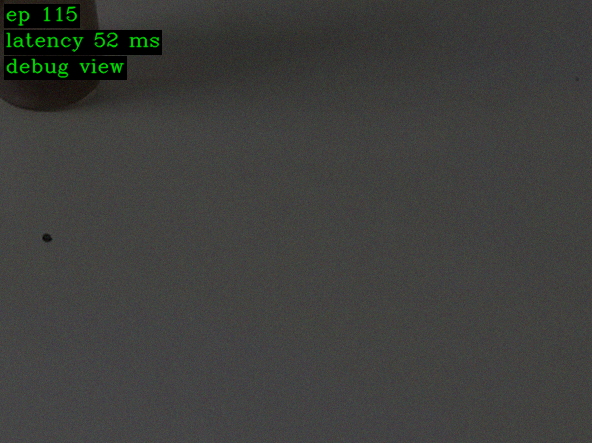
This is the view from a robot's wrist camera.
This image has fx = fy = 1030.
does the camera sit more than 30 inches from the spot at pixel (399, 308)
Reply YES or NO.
NO.
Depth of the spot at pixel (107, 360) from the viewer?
About 17.3 inches.
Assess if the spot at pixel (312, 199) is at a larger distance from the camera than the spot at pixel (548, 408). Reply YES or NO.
YES.
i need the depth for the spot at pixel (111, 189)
About 20.2 inches.
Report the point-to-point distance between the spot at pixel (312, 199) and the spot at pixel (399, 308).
About 3.0 inches.
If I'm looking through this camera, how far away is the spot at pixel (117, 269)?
About 18.7 inches.
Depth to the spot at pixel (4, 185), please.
About 20.1 inches.
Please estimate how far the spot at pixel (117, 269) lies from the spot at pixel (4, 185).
About 3.3 inches.
